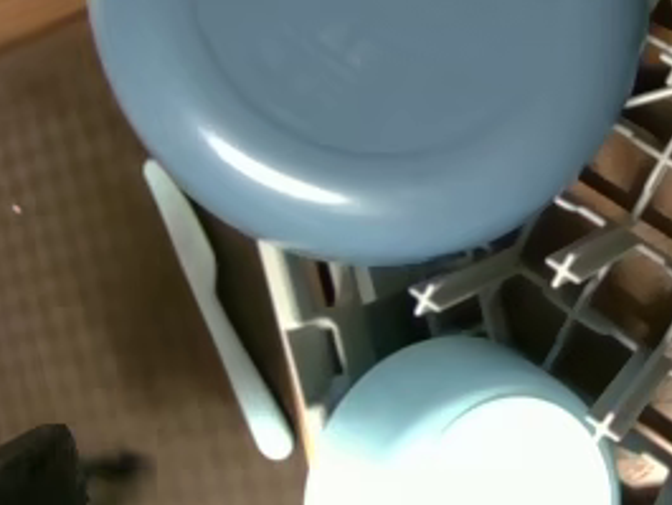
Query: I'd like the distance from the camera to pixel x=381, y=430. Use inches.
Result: ~11.2 inches
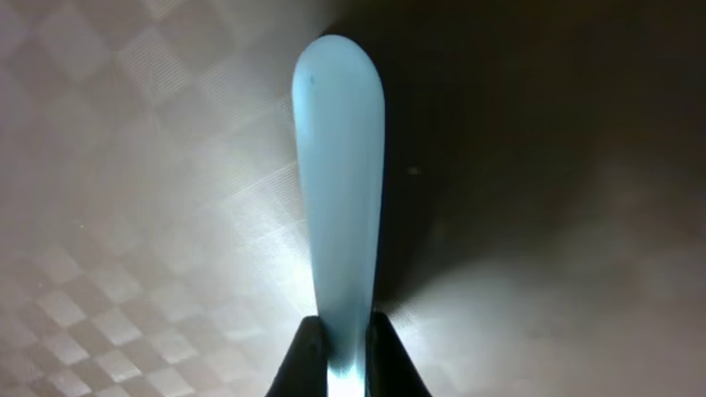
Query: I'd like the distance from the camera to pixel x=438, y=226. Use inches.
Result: ~3.4 inches
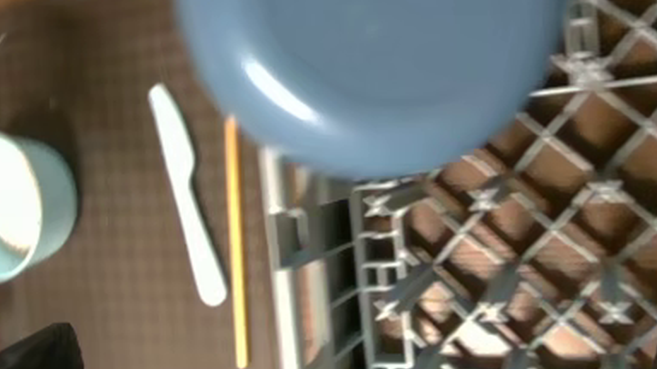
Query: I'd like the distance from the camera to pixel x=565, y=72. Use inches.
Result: ~12.0 inches
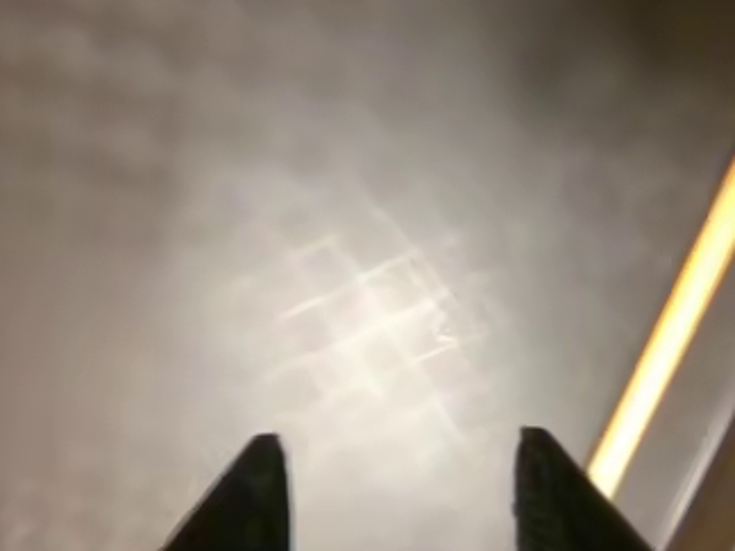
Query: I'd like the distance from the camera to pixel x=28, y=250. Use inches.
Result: ~7.3 inches
